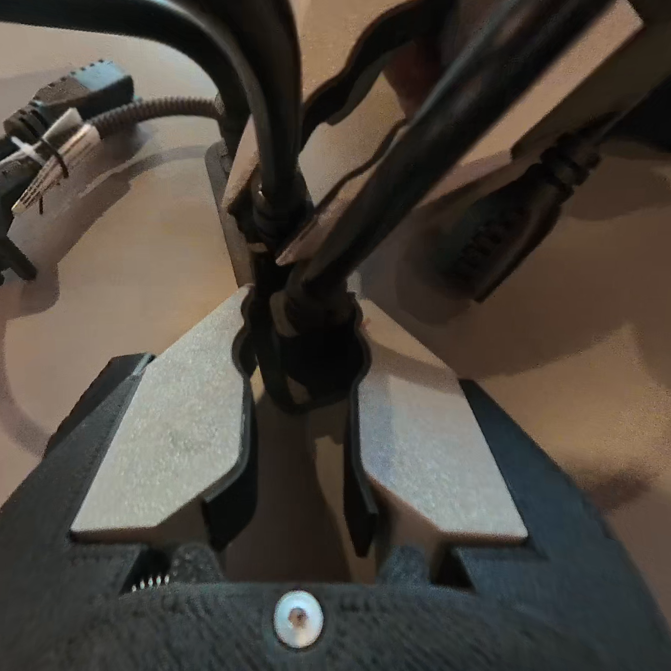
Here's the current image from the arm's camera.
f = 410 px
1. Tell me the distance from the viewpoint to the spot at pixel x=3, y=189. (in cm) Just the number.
16.0
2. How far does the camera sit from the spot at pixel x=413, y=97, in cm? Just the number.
16.1
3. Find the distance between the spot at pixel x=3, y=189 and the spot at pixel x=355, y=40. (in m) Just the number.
0.156
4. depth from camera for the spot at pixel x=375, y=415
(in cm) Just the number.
8.5
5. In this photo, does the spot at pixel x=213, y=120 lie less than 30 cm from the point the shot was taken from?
yep
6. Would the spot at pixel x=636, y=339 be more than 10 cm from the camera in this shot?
yep
